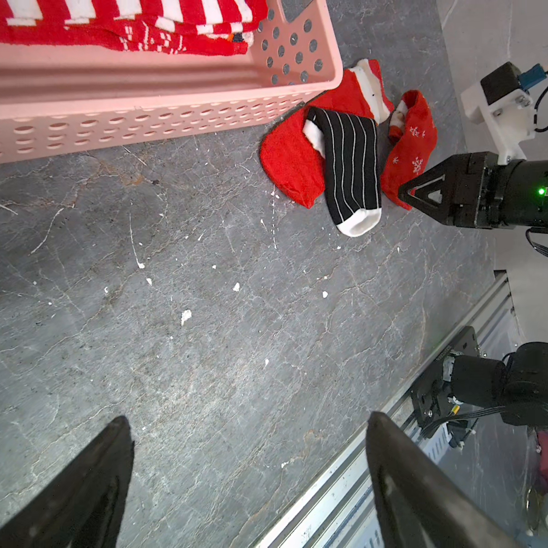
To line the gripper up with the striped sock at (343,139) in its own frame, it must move 5 cm up.
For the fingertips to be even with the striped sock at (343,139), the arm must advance 29 cm.
